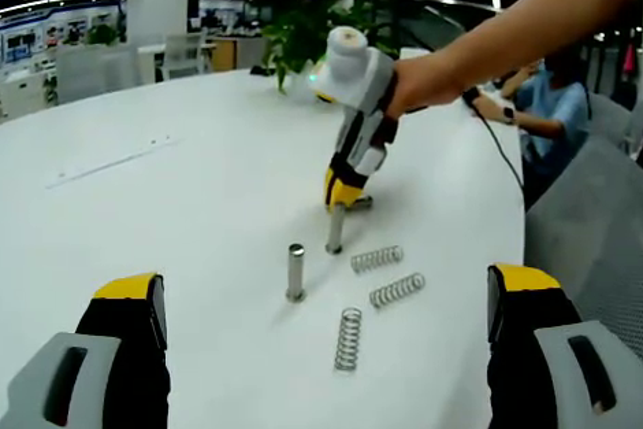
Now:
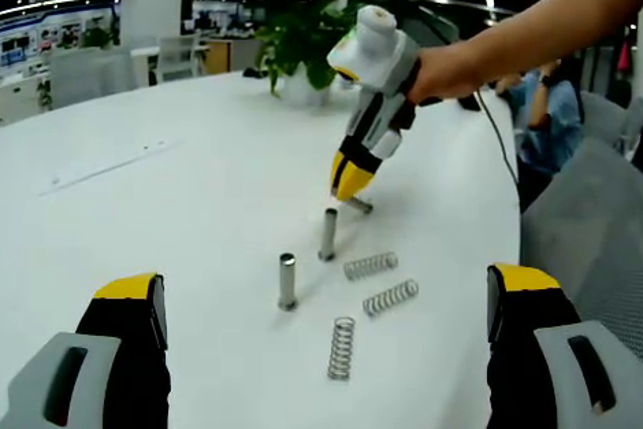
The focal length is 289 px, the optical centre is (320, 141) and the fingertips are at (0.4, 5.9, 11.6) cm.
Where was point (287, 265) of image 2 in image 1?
[296, 255]
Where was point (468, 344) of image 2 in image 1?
[469, 343]
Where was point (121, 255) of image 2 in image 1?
[125, 248]
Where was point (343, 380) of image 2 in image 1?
[350, 371]
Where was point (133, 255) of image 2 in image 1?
[137, 248]
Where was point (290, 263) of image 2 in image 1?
[299, 254]
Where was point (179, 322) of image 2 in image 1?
[182, 319]
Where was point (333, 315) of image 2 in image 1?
[340, 307]
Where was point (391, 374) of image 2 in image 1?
[398, 366]
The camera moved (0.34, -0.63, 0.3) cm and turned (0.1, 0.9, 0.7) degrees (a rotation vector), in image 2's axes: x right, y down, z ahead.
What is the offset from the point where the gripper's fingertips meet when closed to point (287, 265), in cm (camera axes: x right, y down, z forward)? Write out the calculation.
Match in image 1: (296, 255)
Lens distortion: small
Without the rotation = (296, 255) rotated by (-0.1, -0.9, -0.7) degrees = (293, 256)
Parallax in y = 256 − 265 = -9 px, too small to triangulate
Estimated depth ≈ 19.5 cm
Right of the camera ≈ -2.3 cm
Down from the camera ≈ 9.0 cm
From the fingertips = (right, down, depth) − fingertips = (-2.3, 9.0, 19.5) − (0.4, 5.9, 11.6) = (-2.7, 3.1, 7.9) cm
Would the fingertips close on that exact spot? no
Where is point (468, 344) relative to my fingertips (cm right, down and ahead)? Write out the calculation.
Match in image 1: (469, 343)
Lens distortion: too large to triangulate
Estimated depth ≈ 17.5 cm
Right of the camera ≈ 12.5 cm
Down from the camera ≈ 17.1 cm
From the fingertips = (right, down, depth) − fingertips = (12.5, 17.1, 17.5) − (0.4, 5.9, 11.6) = (12.1, 11.2, 5.9) cm
Would the fingertips close on that exact spot? no
